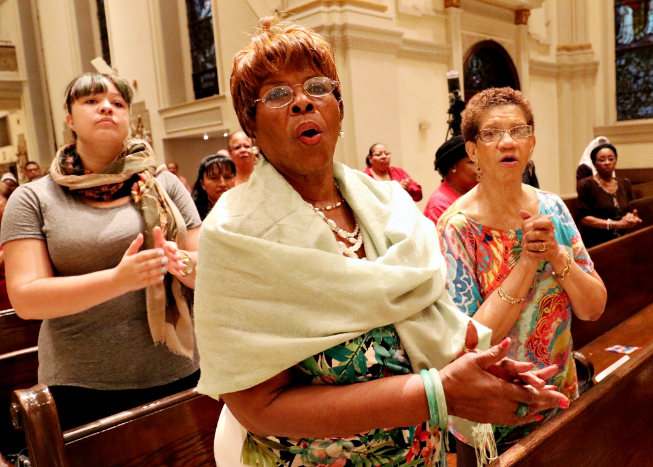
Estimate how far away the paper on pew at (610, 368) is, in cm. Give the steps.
Opposite edges: (594, 381), (628, 355)
Actual size ≈ 19.0 cm
Size in the image = √((628 − 594)² + (381 − 355)²) = 43 px
Focal length ≈ 550 px
Distance from the camera = focal length × actual size ÷ size in the image = 550 × 19.0 ÷ 43 = 243.0 cm
